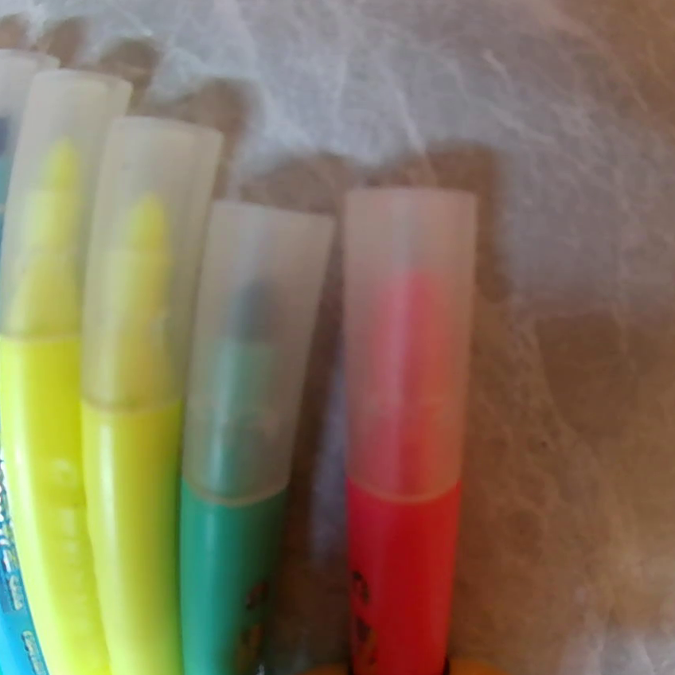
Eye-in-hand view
If the pen cap at 158,169 were shoved to the left across the picture, would it head toward the middle or the edge?
Answer: the edge
Scanning the photo from left to right, which object comes up first: the pen cap at 158,169 or the translucent cap at 409,247?
Answer: the pen cap
